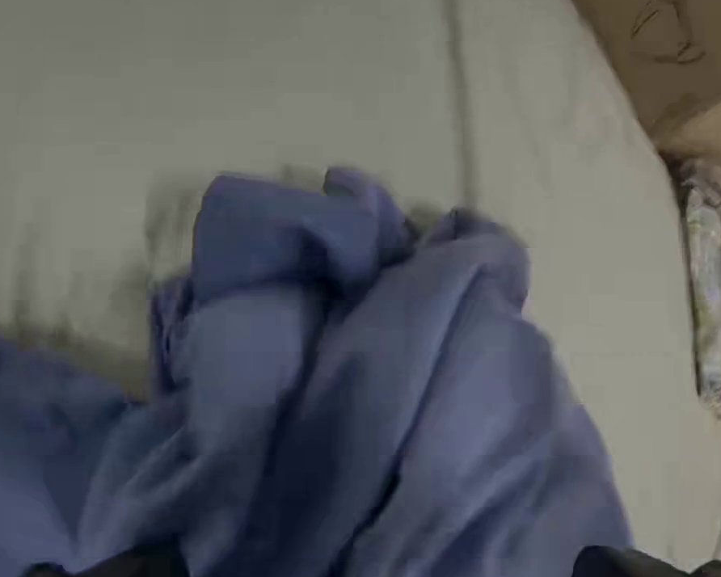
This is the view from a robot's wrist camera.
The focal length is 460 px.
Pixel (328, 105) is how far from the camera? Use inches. I'd estimate 10.3 inches.
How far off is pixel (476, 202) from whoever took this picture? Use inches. Looks like 11.7 inches.
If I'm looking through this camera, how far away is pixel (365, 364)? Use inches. Roughly 5.4 inches.
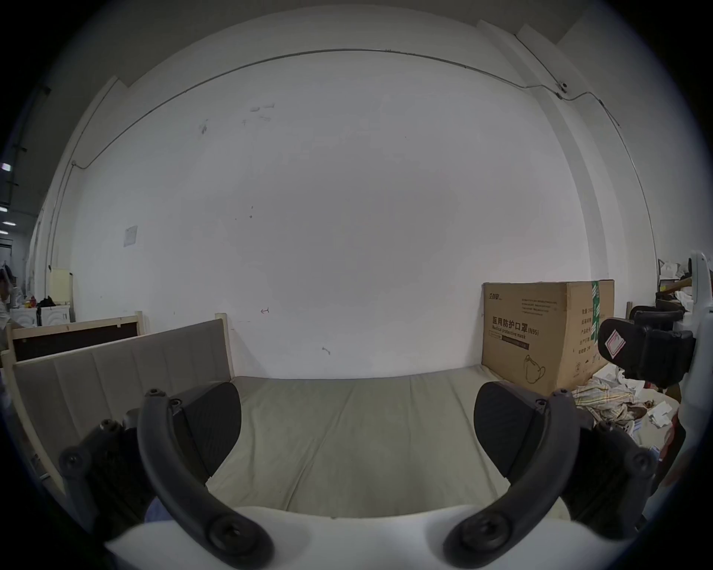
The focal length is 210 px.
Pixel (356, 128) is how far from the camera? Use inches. I'd estimate 43.2 inches.
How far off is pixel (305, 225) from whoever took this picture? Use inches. Looks like 43.0 inches.
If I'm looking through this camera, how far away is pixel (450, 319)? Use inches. Roughly 43.8 inches.
